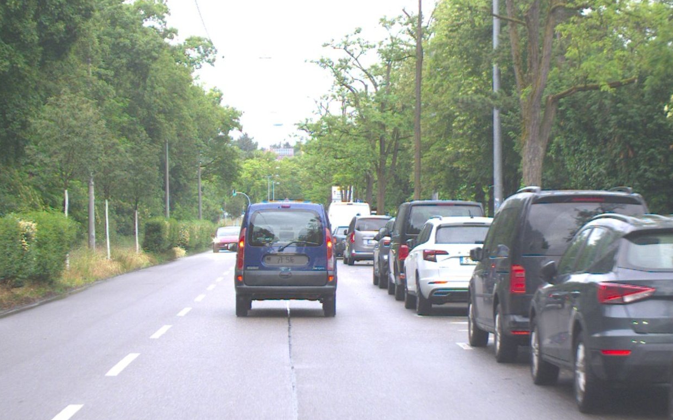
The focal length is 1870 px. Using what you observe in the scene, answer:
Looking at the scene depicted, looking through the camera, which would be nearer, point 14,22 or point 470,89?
point 14,22

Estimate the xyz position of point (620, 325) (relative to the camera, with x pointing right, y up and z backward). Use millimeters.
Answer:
(2104, -849, -13886)

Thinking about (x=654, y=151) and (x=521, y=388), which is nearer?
(x=521, y=388)

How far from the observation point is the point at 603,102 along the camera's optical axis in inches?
1770

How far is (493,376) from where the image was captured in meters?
18.3

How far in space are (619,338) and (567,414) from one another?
0.93 metres

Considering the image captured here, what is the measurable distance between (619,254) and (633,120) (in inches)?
1106

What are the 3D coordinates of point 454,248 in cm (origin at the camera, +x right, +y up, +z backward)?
(187, -62, -2979)

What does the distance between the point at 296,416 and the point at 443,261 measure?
16.1 metres

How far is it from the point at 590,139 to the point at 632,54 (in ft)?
8.37

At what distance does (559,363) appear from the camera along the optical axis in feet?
53.9

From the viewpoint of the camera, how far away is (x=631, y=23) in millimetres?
39960

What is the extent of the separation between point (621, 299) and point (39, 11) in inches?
2123

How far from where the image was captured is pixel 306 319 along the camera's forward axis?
2906 cm

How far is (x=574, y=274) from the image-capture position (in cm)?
1642

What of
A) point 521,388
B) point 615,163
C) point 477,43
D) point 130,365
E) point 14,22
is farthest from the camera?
point 477,43

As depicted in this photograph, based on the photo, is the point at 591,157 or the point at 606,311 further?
the point at 591,157

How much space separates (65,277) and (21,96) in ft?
91.7

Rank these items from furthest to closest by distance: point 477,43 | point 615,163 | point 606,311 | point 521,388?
point 477,43 > point 615,163 > point 521,388 > point 606,311

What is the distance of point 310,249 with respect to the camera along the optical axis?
28798 mm

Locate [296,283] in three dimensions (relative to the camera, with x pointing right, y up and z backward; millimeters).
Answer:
(-625, -1133, -28835)

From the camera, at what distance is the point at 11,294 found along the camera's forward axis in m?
35.3

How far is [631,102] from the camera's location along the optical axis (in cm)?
4247
